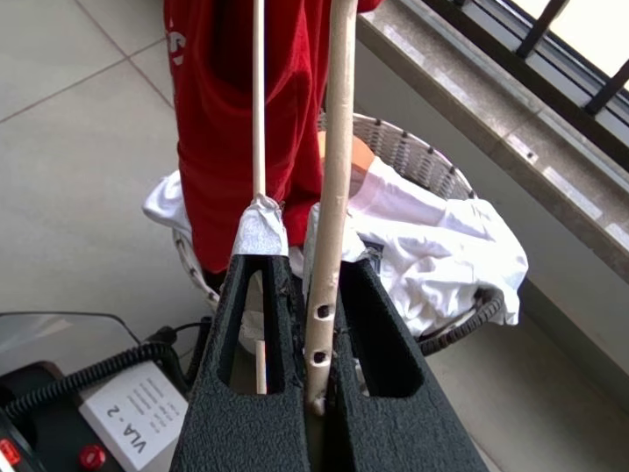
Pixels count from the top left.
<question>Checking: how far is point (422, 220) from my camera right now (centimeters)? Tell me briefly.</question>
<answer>69.6 cm, roughly.</answer>
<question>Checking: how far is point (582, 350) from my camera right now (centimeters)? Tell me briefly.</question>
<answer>That's 98.4 cm.</answer>
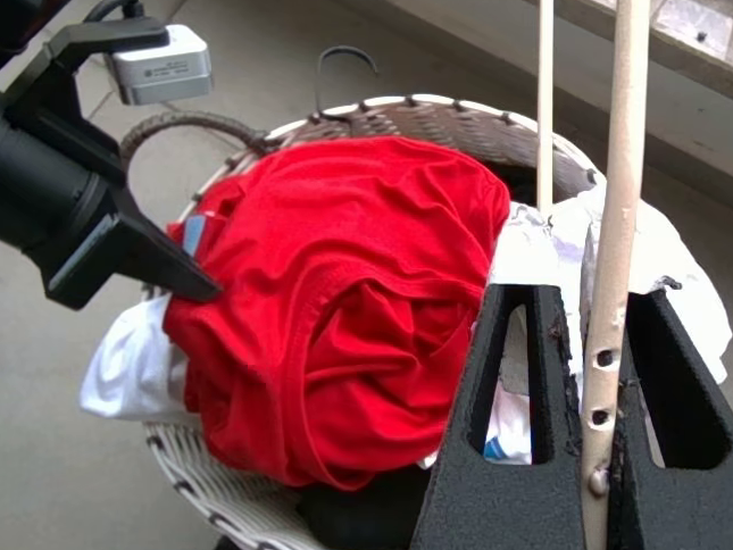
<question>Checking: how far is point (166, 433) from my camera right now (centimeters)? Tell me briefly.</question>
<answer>56.3 cm, roughly.</answer>
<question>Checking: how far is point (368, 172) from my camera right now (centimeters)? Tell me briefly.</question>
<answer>That's 50.1 cm.</answer>
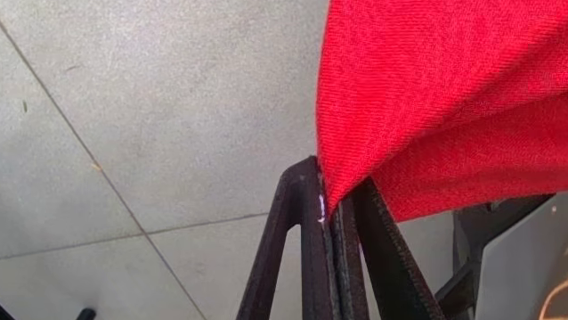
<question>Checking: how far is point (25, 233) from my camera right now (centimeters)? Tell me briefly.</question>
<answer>89.7 cm, roughly.</answer>
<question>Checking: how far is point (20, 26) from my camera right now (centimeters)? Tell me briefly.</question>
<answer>That's 66.0 cm.</answer>
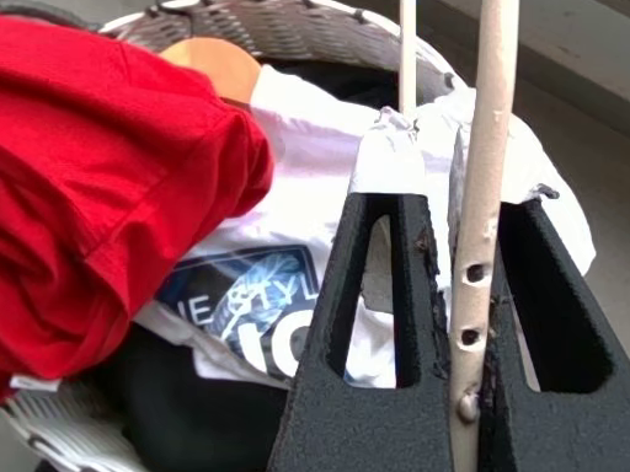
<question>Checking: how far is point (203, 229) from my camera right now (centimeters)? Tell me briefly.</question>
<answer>45.9 cm, roughly.</answer>
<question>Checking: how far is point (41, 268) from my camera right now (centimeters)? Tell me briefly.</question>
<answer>That's 43.6 cm.</answer>
